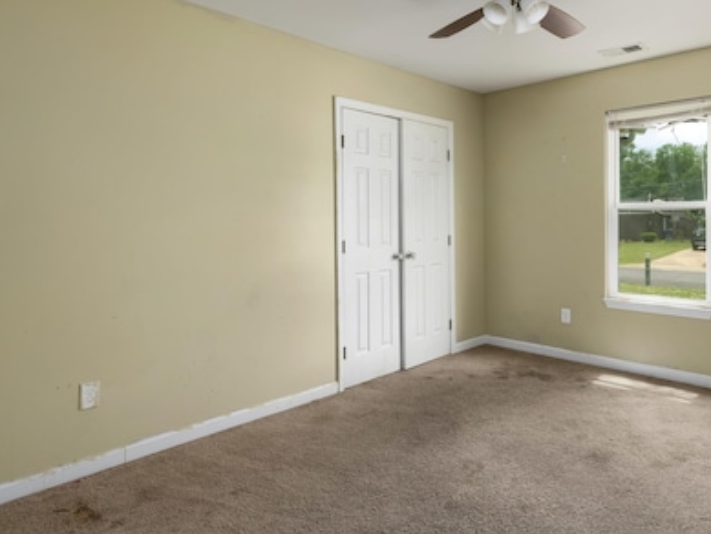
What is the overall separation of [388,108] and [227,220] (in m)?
1.65

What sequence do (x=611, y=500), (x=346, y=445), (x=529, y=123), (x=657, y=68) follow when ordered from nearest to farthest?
(x=611, y=500) → (x=346, y=445) → (x=657, y=68) → (x=529, y=123)

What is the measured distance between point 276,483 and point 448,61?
3.12 m

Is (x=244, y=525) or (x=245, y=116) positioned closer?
(x=244, y=525)

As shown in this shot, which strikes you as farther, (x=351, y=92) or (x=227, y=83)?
(x=351, y=92)

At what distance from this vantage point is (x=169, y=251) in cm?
310

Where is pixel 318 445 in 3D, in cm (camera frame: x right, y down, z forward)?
(-18, 99, 305)

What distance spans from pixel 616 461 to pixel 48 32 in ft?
11.5

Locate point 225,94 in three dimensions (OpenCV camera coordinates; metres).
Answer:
(-0.77, -1.06, 3.28)

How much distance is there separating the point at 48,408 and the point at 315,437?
1.32 m

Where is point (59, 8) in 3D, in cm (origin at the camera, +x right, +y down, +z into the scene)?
(-140, -125, 267)

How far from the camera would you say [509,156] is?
4.78 metres

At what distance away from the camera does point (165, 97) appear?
3040 mm

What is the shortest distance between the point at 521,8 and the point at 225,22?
1.85 m

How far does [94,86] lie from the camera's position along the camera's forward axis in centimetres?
279

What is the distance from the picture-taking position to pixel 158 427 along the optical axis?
10.2 ft

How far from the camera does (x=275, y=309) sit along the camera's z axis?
3582 millimetres

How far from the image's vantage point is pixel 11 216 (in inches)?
102

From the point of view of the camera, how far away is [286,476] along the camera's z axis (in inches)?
107

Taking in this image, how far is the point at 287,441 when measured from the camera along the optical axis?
313cm

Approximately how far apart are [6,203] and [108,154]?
1.65 ft

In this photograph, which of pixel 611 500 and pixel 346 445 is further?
pixel 346 445

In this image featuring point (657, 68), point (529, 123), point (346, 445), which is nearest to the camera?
point (346, 445)
